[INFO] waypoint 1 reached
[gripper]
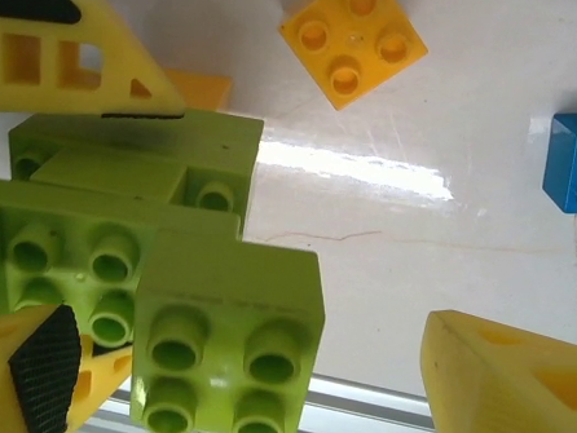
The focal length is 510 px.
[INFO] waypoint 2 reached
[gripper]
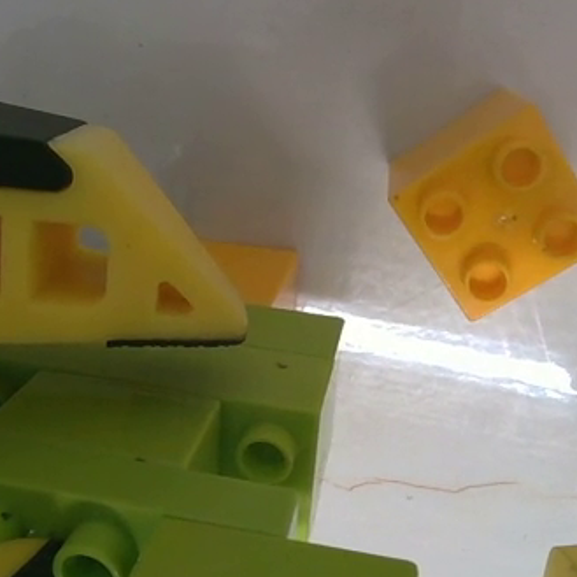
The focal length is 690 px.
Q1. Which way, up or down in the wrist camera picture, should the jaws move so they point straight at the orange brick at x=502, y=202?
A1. up

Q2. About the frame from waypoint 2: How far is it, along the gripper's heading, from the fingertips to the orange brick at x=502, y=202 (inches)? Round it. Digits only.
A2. 2

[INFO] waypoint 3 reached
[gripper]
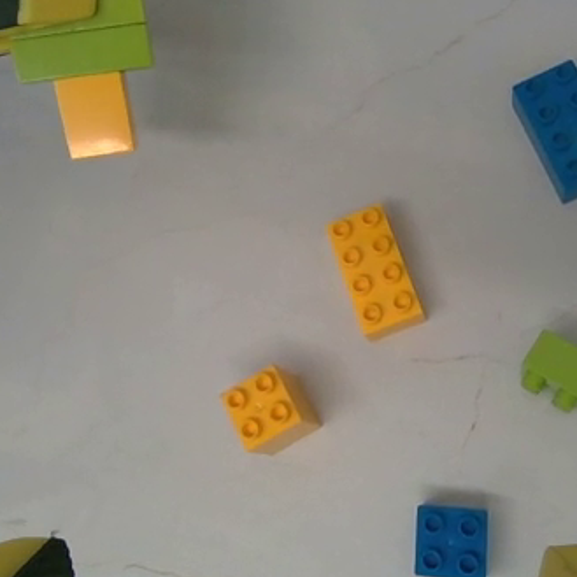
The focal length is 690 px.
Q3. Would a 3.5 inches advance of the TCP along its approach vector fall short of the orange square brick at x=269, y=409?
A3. yes

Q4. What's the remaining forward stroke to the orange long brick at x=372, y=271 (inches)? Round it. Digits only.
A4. 10

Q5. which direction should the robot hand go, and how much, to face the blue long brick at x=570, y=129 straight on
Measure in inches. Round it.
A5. right 5, up 0

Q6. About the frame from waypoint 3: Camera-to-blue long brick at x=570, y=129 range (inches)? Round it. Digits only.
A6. 13

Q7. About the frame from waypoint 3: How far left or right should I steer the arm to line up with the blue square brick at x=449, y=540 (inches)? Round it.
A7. right 3

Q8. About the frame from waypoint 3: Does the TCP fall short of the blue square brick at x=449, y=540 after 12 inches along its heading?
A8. no

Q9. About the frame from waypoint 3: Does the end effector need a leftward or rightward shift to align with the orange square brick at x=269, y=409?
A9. left

